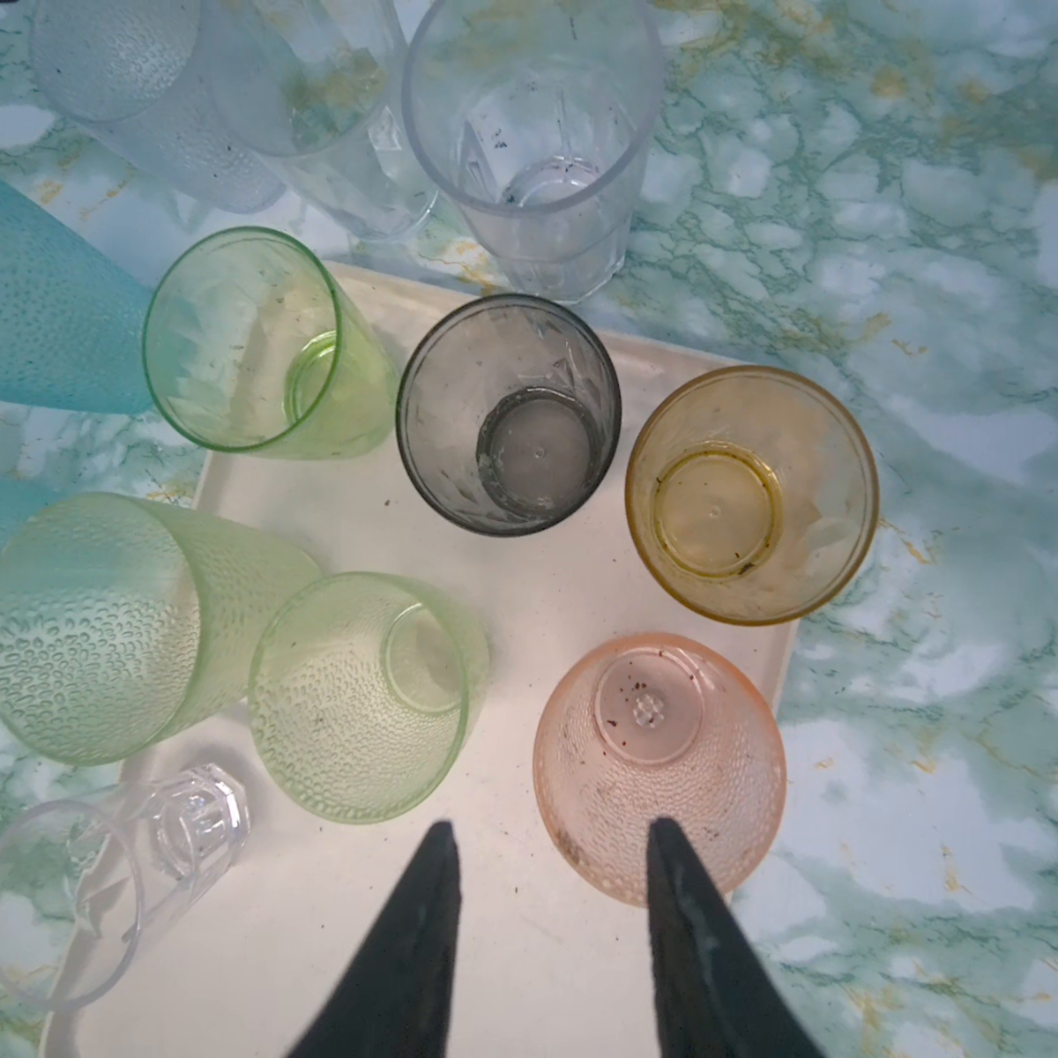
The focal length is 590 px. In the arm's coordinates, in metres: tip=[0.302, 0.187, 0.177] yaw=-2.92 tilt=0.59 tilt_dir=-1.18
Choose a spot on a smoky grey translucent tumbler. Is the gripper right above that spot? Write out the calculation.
Smoky grey translucent tumbler: at (511, 383)
Going straight down, the gripper lands at: (585, 682)
Offset right in the image ≈ -0.029 m
Offset up in the image ≈ 0.119 m
Image right, in the arm's axes = (cos(yaw), sin(yaw)) = (cos(-2.92), sin(-2.92)) = (-0.976, -0.220)
Image up, in the arm's axes = (-sin(yaw), cos(yaw)) = (0.220, -0.976)
Move = offset right × image right + offset up × image up = -0.029 × (-0.976, -0.220) + 0.119 × (0.220, -0.976) = (0.054, -0.110) m
Target = tip + move = (0.302, 0.187) + (0.054, -0.110) = (0.356, 0.077) m
Distance to move = √(0.054² + (-0.110)²) = 0.123 m
Lined up (within 0.02 m)? 0.123 ≥ 0.02, so no
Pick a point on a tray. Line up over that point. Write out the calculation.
Tray: at (229, 986)
Going straight down, the gripper lands at: (585, 682)
Offset right in the image ≈ -0.162 m
Offset up in the image ≈ -0.128 m
Image right, in the arm's axes = (cos(yaw), sin(yaw)) = (cos(-2.92), sin(-2.92)) = (-0.976, -0.220)
Image up, in the arm's axes = (-sin(yaw), cos(yaw)) = (0.220, -0.976)
Move = offset right × image right + offset up × image up = -0.162 × (-0.976, -0.220) + (-0.128) × (0.220, -0.976) = (0.130, 0.161) m
Target = tip + move = (0.302, 0.187) + (0.130, 0.161) = (0.432, 0.348) m
Distance to move = √(0.130² + 0.161²) = 0.207 m
Lined up before the move (within 0.02 m)? 0.207 ≥ 0.02, so no
